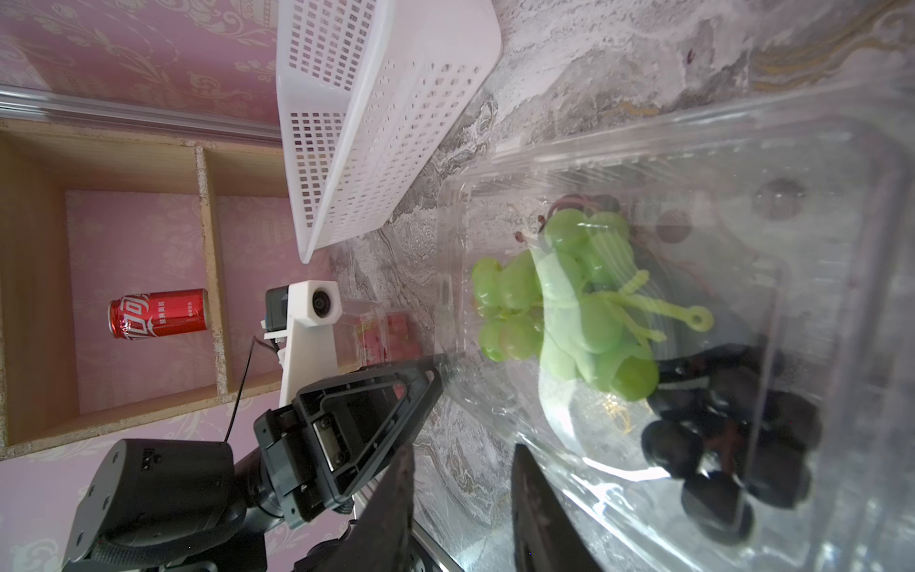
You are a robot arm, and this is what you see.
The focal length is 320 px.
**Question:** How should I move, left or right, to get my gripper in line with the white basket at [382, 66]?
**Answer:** Left.

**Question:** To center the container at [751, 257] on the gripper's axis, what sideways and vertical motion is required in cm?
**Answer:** Right by 11.6 cm, then up by 3.8 cm.

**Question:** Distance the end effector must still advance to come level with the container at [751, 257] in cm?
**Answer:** ~5.7 cm.

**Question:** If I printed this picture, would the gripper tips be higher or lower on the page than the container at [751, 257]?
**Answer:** Lower.

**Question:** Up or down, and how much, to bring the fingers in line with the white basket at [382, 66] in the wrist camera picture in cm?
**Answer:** Up by 10.6 cm.

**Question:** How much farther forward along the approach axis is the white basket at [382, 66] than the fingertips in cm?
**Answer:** ~13.4 cm.

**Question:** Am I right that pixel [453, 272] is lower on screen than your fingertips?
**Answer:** No.

